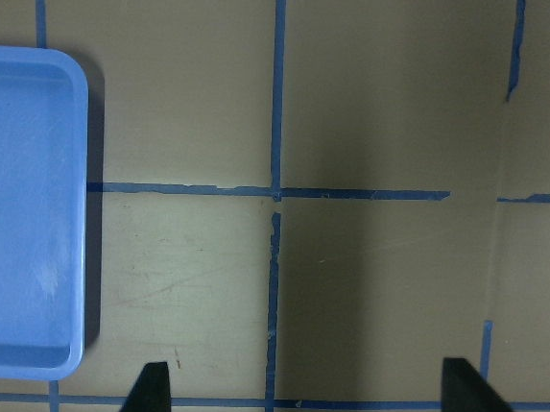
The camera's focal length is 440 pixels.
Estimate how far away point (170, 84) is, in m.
0.452
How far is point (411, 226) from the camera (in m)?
0.477
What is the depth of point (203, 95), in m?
0.454
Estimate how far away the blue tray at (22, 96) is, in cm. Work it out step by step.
Actual size ~ 33.2 cm
Edges: (22, 48), (22, 377)
Size in the image = 377 - 48 = 329 px
Depth = focal length * actual size / size in the image = 440 * 33.2 / 329 = 44.4 cm
